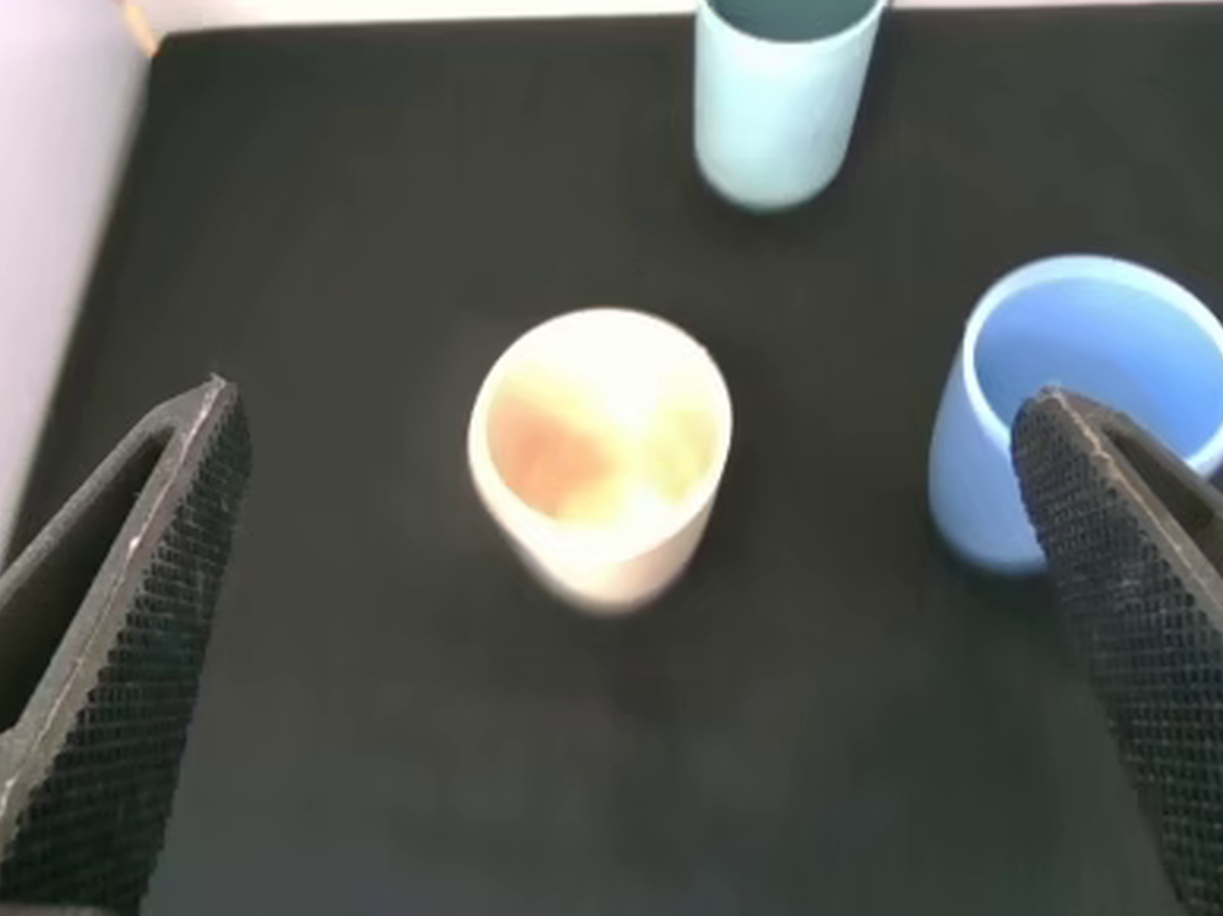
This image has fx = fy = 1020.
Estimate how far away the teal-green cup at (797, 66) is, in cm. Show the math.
Real span: about 6.7 cm
Edge pixels: (696, 39), (861, 84)
Span in pixels = sqrt((861 - 696)^2 + (84 - 39)^2) = 171 px
Depth = focal length * real span / span in pixels = 1020 * 6.7 / 171 = 40.0 cm
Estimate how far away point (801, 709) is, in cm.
36.7
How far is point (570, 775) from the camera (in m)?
0.367
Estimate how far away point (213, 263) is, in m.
0.492
